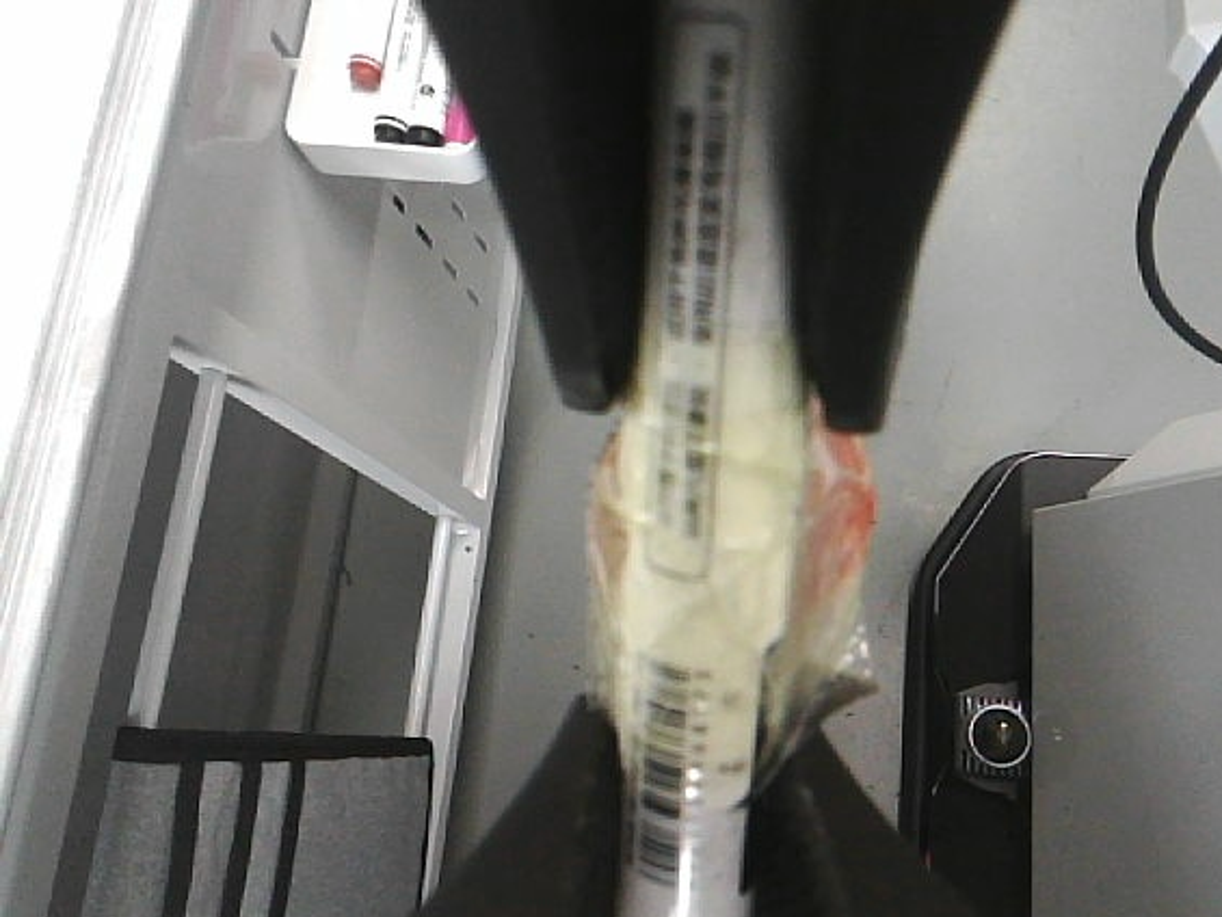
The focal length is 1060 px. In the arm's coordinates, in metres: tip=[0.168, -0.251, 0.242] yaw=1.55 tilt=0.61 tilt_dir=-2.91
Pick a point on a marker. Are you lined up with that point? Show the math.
Marker: pixel (368, 55)
Where the gripper would land if it went straight down: (689, 778)
Offset right in the image ≈ -0.191 m
Offset up in the image ≈ 0.292 m
Image right, in the arm's axes = (cos(yaw), sin(yaw)) = (cos(1.55), sin(1.55)) = (0.021, 1.000)
Image up, in the arm's axes = (-sin(yaw), cos(yaw)) = (-1.000, 0.021)
Move = offset right · image right + offset up · image up = -0.191 · (0.021, 1.000) + 0.292 · (-1.000, 0.021) = (-0.296, -0.185) m
Goal = tip + move = (0.168, -0.251) + (-0.296, -0.185) = (-0.128, -0.436) m
Distance to move = √((-0.296)² + (-0.185)²) = 0.349 m
Lined up (within 0.02 m)? 0.349 ≥ 0.02, so no
